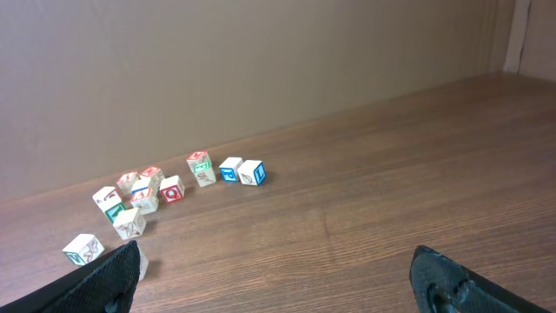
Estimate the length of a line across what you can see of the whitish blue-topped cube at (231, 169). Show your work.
True span ≈ 4.0 cm
Opposite edges: (231, 157), (231, 181)
Apparent span = 181 − 157 = 24 px
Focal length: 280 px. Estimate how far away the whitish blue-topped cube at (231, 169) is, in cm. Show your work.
Depth = focal length × true span / apparent span = 280 × 4.0 / 24 = 46.7 cm
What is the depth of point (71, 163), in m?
0.620
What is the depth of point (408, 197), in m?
0.347
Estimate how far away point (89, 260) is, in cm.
38.0
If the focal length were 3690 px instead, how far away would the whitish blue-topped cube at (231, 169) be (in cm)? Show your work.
Depth = focal length × true span / apparent span = 3690 × 4.0 / 24 = 615.0 cm
